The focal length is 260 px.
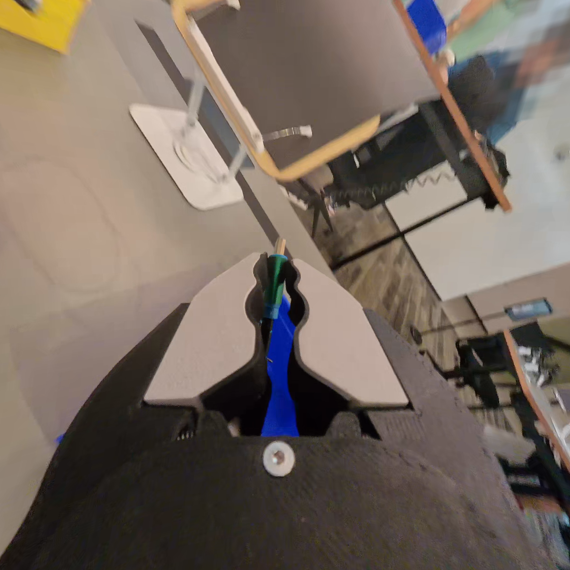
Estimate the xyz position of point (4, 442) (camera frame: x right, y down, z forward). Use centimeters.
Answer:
(-24.7, 13.8, 22.2)

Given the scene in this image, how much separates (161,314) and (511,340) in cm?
271.6

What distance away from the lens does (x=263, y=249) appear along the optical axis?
0.589 m

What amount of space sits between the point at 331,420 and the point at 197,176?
21.59 inches

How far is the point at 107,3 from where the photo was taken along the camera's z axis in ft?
1.717

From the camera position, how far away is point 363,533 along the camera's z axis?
4.2cm

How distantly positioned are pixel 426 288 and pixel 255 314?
494.9 cm

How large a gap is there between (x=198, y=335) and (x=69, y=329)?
0.298 metres

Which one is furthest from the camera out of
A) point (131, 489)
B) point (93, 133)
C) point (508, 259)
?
point (508, 259)

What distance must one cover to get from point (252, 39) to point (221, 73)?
0.091 metres

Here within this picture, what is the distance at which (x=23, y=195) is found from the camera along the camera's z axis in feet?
0.978

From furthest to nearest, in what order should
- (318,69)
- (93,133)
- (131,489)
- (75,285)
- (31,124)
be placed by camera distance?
1. (318,69)
2. (93,133)
3. (31,124)
4. (75,285)
5. (131,489)

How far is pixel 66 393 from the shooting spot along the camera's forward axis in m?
0.263

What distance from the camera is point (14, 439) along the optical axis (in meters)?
0.227

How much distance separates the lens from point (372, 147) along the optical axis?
6.733 ft

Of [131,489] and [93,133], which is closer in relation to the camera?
[131,489]

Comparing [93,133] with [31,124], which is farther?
[93,133]

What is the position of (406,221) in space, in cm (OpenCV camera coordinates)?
(195.8, -104.4, 427.5)

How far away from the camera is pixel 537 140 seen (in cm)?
329.8

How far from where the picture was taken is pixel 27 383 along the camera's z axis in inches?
9.65

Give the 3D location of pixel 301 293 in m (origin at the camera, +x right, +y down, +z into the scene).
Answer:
(0.006, 0.003, 0.100)

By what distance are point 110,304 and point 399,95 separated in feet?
1.906
